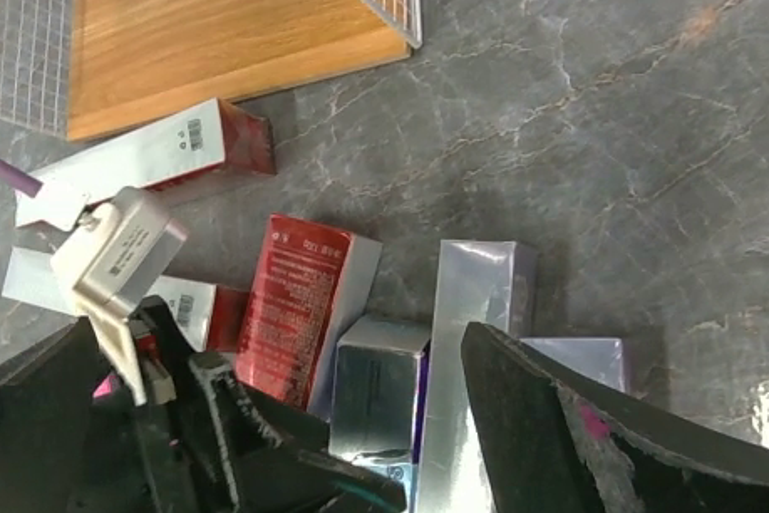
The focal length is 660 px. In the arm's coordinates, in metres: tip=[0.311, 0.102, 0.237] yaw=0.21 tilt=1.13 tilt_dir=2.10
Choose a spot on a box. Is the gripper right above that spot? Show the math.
Box: at (317, 269)
Going straight down, the gripper lands at: (523, 346)
Offset right in the picture ≈ -0.096 m
Offset up in the picture ≈ 0.042 m
Picture right, in the arm's axes = (cos(yaw), sin(yaw)) = (cos(0.21), sin(0.21)) = (0.978, 0.208)
Picture up, in the arm's axes = (-sin(yaw), cos(yaw)) = (-0.208, 0.978)
Move = offset right × picture right + offset up × picture up = -0.096 × (0.978, 0.208) + 0.042 × (-0.208, 0.978) = (-0.103, 0.021) m
New position = tip + move = (0.311, 0.102) + (-0.103, 0.021) = (0.208, 0.123) m
Length of the move = √((-0.103)² + 0.021²) = 0.105 m
Lined up (within 0.02 m)? 0.105 ≥ 0.02, so no
